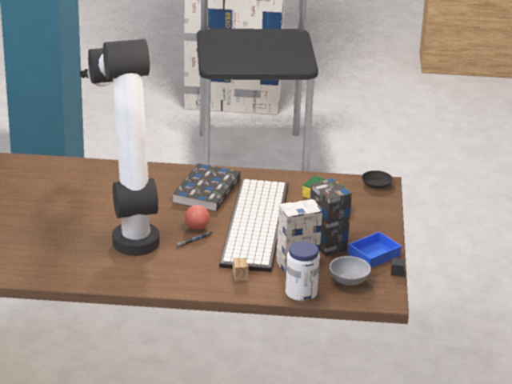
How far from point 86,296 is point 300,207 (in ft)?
1.827

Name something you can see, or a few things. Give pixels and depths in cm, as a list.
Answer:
- box (333,214): 324.3 cm
- bowl (377,178): 364.4 cm

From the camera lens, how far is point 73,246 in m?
3.299

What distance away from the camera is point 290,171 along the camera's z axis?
367.5 centimetres

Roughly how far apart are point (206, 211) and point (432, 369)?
41.30 inches

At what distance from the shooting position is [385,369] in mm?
4002

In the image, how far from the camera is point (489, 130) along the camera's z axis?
213.63 inches

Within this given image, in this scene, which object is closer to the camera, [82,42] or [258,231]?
[258,231]

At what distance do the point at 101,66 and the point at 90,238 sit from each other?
437 millimetres

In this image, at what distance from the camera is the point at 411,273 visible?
4.472 m

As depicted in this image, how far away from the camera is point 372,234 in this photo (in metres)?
3.338

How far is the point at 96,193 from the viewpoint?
353.6 centimetres

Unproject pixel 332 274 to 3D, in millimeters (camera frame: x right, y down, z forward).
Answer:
(185, 201, 3172)

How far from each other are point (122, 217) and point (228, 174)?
0.460 m

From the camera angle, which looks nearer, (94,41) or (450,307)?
(450,307)

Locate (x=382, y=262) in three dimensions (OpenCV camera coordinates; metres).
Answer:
(0.318, 0.175, 3.276)

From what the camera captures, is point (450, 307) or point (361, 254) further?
point (450, 307)

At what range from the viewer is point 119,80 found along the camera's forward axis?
3.140 meters
